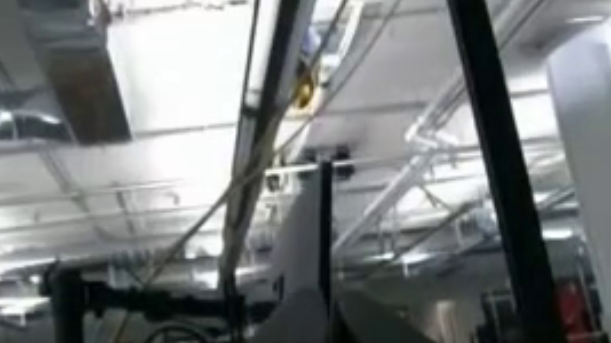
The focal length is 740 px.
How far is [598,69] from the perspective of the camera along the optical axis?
333.3cm

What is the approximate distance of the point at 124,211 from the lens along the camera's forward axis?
15.878ft

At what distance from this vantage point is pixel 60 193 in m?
4.62

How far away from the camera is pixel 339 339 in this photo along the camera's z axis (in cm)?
8.9

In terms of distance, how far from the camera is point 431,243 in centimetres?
458.2

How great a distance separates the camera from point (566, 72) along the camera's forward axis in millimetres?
3458

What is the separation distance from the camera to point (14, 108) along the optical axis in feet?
11.20
